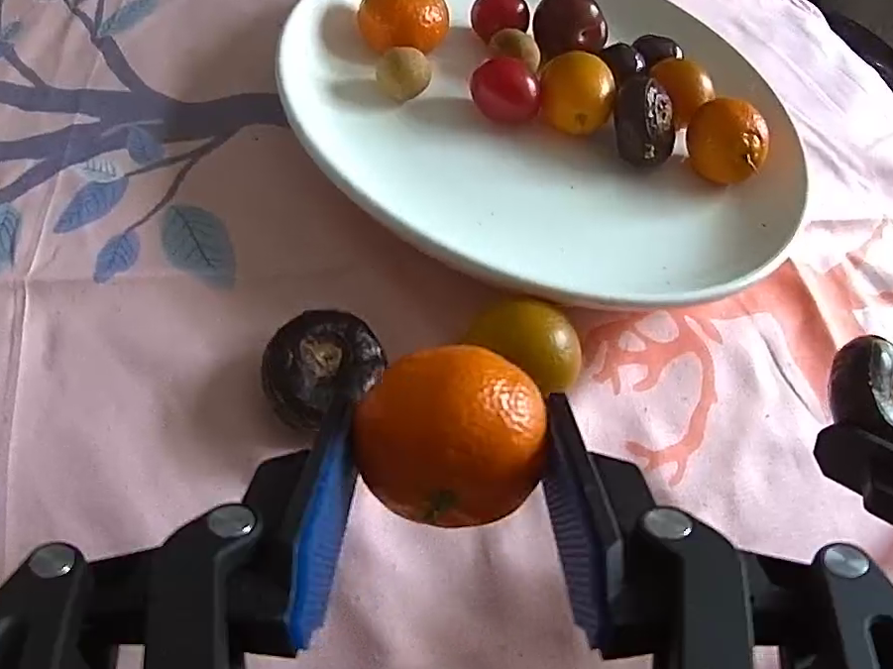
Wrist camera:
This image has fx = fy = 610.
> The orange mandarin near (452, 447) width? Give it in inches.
1.4
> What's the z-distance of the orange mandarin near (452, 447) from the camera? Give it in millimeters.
101
